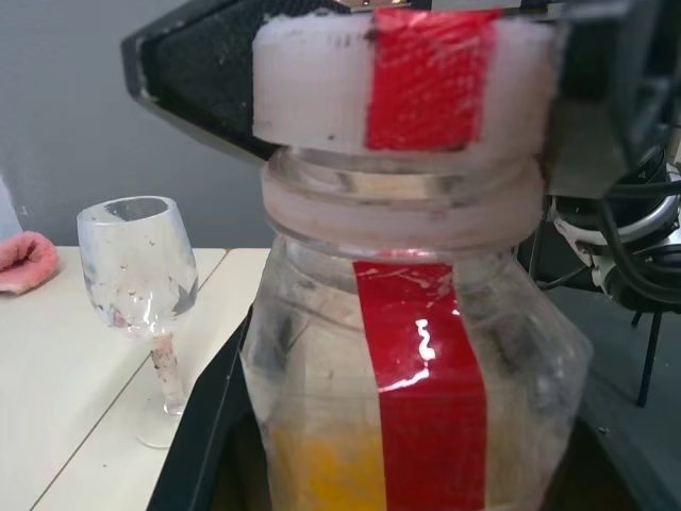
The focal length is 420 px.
- deeper of the surface at (601,429) and the cloth at (23,260): The cloth at (23,260)
- deeper of the surface at (23,272) and the surface at (108,247): The surface at (23,272)
- deeper of the surface at (186,56) and the surface at (23,492): The surface at (23,492)
- deeper of the surface at (468,34) and the surface at (132,91): The surface at (132,91)
- the surface at (132,91) distance from the cloth at (23,260): 0.595m
